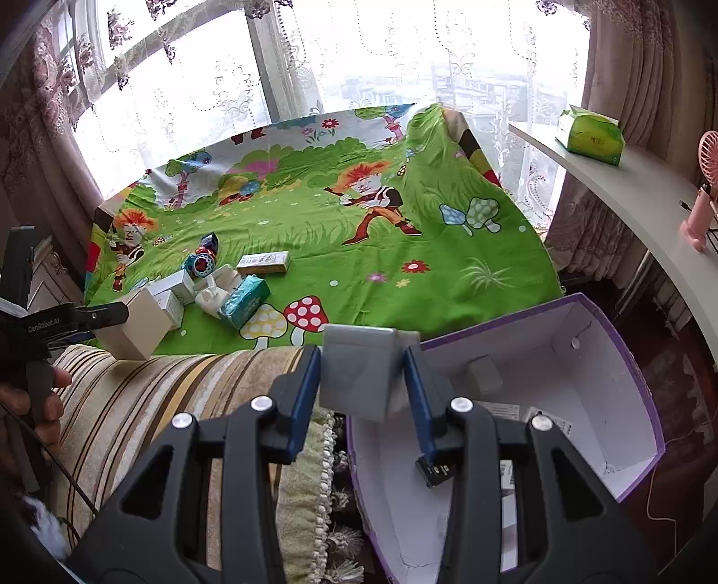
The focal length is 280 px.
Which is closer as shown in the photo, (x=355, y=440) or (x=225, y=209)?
(x=355, y=440)

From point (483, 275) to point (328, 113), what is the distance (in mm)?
606

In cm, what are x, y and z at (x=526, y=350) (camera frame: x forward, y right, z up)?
(33.8, 23.3, -10.2)

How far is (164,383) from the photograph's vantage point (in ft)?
0.59

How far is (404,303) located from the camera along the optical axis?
0.30 metres

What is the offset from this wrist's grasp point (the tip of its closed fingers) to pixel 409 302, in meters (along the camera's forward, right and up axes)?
(0.175, 0.051, 0.011)

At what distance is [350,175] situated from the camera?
564 mm

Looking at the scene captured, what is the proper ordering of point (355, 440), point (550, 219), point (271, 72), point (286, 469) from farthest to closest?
1. point (550, 219)
2. point (271, 72)
3. point (355, 440)
4. point (286, 469)

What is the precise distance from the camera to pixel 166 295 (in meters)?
0.33

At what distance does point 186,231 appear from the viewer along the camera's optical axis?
0.55 meters

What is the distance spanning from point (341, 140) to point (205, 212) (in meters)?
0.38

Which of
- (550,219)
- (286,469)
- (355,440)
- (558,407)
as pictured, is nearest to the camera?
(286,469)

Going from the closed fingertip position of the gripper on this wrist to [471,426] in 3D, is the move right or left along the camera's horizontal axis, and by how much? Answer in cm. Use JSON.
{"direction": "right", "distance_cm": 3.1}

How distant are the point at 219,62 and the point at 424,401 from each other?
33.87 inches

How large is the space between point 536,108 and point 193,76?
0.98 meters

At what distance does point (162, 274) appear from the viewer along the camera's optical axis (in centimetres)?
43.3

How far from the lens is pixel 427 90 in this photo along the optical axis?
60.8 cm

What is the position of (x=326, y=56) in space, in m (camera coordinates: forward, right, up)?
(0.552, -0.098, 0.590)

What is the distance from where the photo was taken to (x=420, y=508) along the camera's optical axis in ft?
0.72

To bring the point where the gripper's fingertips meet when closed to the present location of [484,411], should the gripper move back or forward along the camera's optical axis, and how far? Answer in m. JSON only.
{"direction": "back", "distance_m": 0.055}

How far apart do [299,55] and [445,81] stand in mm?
396

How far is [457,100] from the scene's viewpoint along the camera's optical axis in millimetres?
606

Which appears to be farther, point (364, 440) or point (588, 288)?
point (588, 288)

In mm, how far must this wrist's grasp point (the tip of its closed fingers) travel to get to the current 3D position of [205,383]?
149

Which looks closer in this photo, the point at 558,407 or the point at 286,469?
the point at 286,469

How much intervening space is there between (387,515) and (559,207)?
1000 millimetres

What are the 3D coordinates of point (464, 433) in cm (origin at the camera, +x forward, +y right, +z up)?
(6.7, 2.9, -4.5)
